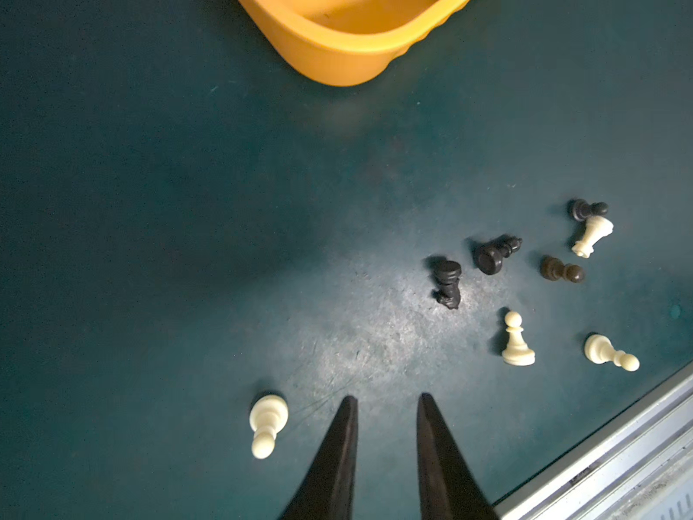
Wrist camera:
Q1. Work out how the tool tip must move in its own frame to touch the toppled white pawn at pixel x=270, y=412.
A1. 0.067 metres left, 0.064 metres down, 0.048 metres forward.

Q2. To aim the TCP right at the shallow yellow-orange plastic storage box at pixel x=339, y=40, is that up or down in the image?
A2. Up.

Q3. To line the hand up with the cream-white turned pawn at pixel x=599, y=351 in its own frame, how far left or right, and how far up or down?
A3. 0.164 metres right, 0.075 metres down.

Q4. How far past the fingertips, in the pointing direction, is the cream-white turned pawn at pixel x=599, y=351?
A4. 0.105 metres.

